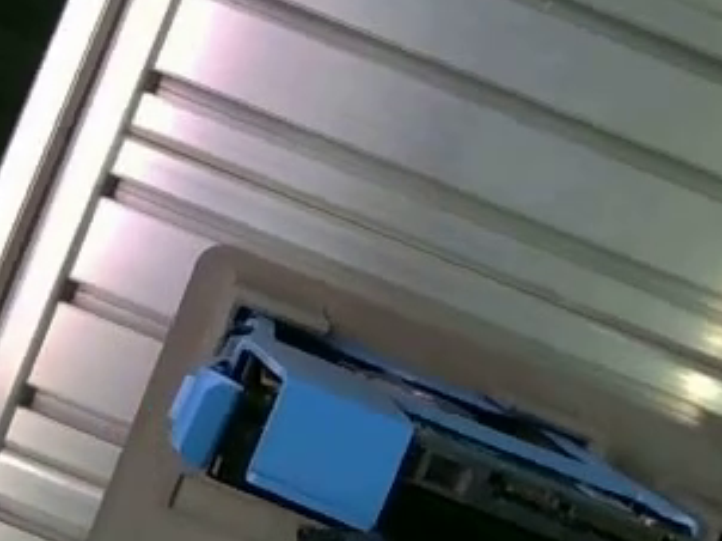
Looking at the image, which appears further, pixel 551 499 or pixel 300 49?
pixel 300 49

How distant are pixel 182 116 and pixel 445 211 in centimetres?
10.0

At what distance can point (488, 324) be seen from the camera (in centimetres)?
34.3

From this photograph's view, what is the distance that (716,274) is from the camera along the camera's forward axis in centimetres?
34.9

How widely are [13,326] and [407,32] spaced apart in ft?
0.57

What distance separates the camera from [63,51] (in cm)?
32.3

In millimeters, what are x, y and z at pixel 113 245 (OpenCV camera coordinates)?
(-88, -9, 330)

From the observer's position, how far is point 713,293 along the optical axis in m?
0.35

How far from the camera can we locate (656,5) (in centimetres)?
34.3

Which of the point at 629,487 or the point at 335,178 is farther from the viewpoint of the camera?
the point at 335,178

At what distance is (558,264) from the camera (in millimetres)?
344

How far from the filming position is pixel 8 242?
0.33m

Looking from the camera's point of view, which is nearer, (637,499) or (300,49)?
(637,499)

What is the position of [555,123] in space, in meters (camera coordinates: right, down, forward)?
(0.069, -0.053, 0.342)

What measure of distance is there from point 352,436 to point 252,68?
0.19 m

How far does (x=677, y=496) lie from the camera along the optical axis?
1.096 ft

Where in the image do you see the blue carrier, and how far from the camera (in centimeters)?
(323, 446), 17.8 centimeters

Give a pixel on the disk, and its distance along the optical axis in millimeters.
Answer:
(529, 487), 189 millimeters

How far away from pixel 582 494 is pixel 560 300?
153 mm
